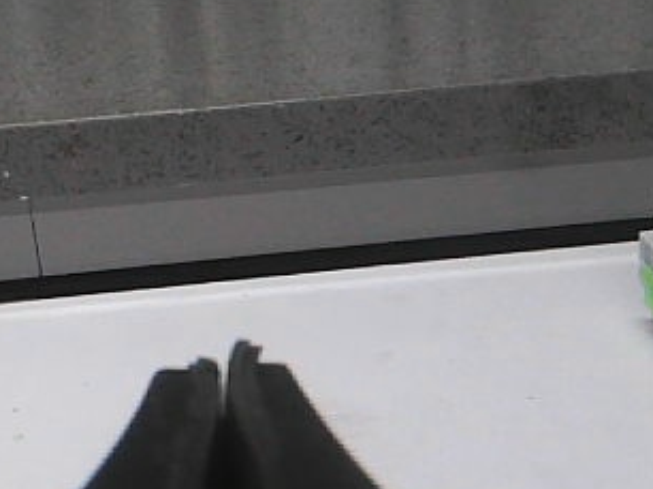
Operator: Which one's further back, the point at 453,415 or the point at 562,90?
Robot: point at 562,90
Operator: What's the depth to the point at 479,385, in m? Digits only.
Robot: 0.460
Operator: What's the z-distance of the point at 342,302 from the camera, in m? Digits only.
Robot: 0.526
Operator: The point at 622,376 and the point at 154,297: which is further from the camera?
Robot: point at 154,297
